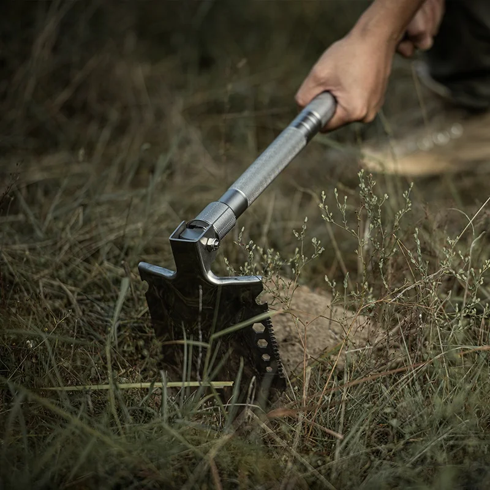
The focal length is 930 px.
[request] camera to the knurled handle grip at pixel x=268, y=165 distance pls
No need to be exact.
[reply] 104 centimeters
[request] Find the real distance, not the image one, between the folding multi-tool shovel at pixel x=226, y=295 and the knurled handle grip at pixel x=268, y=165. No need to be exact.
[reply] 18 centimeters
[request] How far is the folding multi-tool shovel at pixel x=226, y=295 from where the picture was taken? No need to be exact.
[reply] 94 centimeters
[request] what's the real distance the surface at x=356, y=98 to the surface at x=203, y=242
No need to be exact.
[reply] 31 centimeters
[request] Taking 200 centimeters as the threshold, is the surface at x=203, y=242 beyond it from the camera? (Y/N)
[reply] N
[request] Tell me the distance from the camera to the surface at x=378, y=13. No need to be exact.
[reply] 110 centimeters
